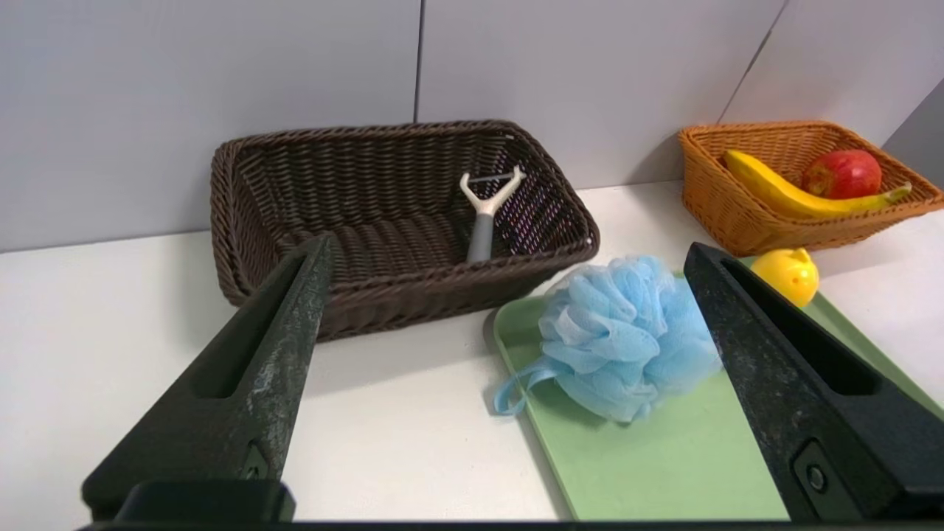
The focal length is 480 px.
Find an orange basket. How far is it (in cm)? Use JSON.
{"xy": [752, 231], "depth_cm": 51.5}
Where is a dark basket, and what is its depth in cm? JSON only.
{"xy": [358, 183], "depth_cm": 46.8}
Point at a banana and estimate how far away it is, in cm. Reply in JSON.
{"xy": [785, 198], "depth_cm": 59.6}
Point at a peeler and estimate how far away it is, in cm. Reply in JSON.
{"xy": [487, 207], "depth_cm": 46.8}
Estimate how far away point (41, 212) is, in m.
0.41
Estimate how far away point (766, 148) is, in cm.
65.1
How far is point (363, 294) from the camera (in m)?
0.32
